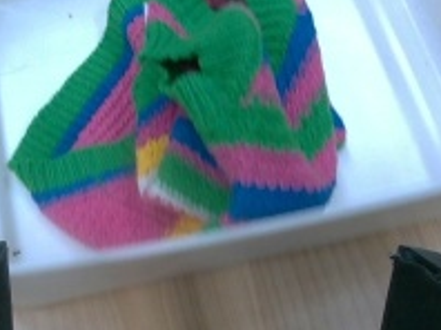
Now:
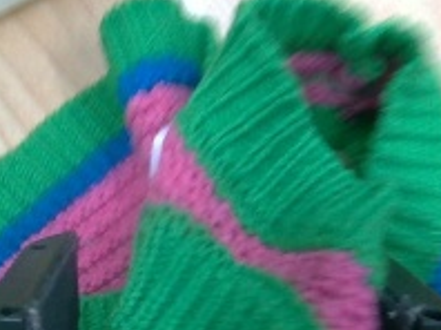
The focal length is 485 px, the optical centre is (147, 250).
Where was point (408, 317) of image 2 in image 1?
on the gripper
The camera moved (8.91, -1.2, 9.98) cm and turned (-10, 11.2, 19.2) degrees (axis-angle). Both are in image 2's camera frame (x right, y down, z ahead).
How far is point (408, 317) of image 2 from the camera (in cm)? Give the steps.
Same point in image 1: it moves with the camera, so can't triangulate
Estimated depth ~ 7.0 cm
